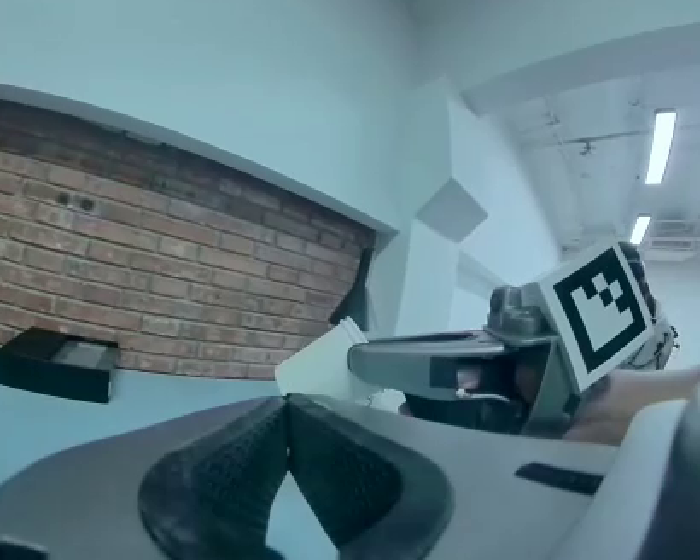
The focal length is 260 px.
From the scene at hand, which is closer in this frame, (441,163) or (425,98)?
(441,163)

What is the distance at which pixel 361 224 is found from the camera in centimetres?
112.9

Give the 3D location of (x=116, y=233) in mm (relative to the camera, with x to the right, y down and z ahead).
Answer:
(-619, -127, 505)

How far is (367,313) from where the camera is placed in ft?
2.418

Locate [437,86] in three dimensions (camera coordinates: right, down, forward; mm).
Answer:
(446, -869, 1027)

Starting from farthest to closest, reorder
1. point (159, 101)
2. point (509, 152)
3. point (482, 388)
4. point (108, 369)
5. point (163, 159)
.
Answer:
point (509, 152), point (163, 159), point (159, 101), point (108, 369), point (482, 388)

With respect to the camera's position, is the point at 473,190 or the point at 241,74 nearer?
the point at 241,74

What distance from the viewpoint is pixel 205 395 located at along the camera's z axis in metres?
0.601

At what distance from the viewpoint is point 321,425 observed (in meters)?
0.085

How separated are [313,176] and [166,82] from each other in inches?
20.04

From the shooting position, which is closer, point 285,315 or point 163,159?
point 163,159

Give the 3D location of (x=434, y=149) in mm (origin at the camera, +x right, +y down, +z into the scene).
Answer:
(366, -528, 1009)

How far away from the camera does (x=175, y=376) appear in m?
0.629

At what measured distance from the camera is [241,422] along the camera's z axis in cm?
7.5

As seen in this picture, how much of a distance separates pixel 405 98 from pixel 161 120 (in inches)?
43.99

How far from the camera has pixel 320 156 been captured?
2.608ft

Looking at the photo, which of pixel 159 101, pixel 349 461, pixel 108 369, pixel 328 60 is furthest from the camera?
pixel 328 60

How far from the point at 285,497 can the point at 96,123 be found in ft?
3.330

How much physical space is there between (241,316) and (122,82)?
2.515ft

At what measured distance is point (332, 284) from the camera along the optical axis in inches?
40.72

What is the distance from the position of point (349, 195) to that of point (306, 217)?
0.178 metres

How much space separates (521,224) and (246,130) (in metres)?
2.707

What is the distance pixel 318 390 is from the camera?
19.0 cm
